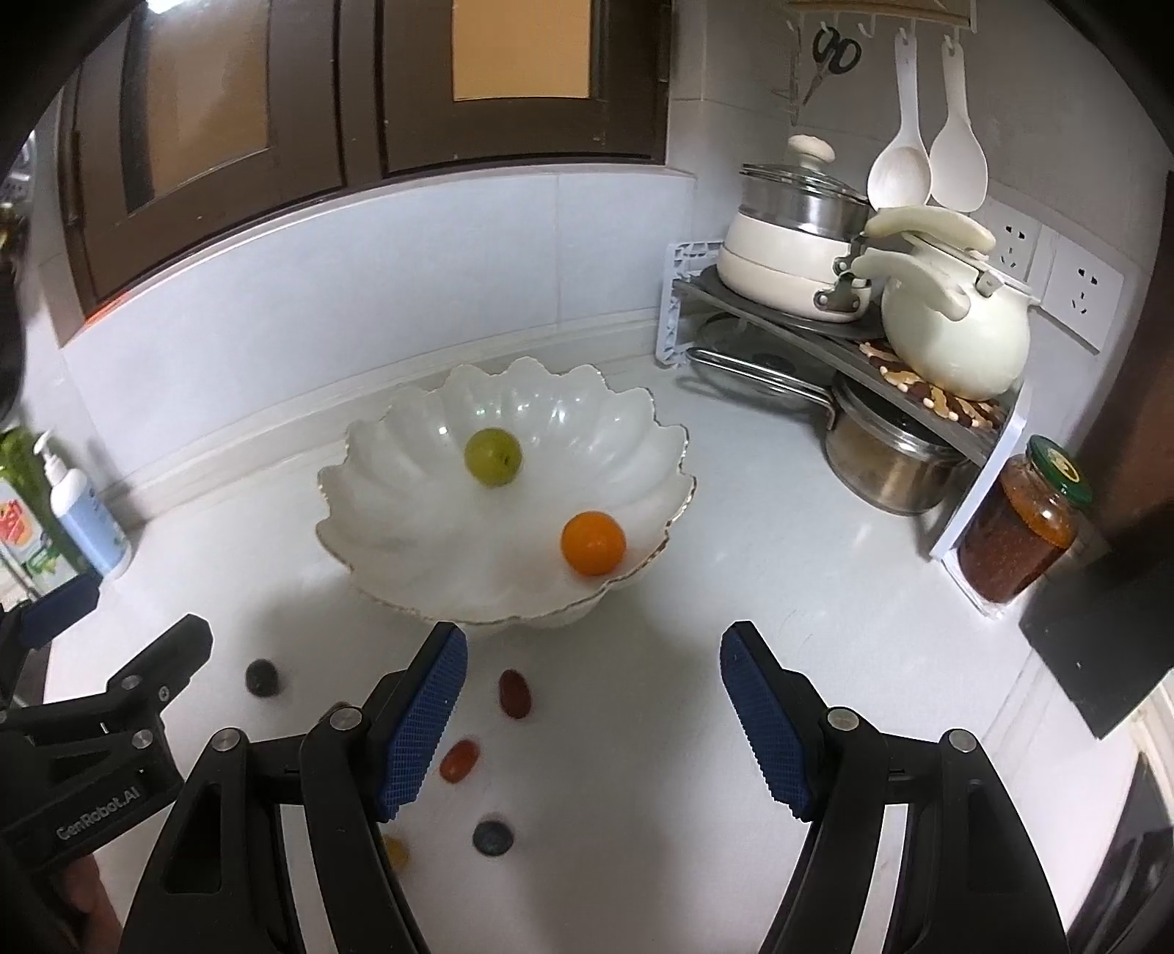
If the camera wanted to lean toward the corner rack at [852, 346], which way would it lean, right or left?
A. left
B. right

B

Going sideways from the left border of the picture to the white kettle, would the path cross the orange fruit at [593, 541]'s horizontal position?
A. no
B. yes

B

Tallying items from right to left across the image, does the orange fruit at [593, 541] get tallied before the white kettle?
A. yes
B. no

B

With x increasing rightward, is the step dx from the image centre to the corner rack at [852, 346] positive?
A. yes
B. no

A

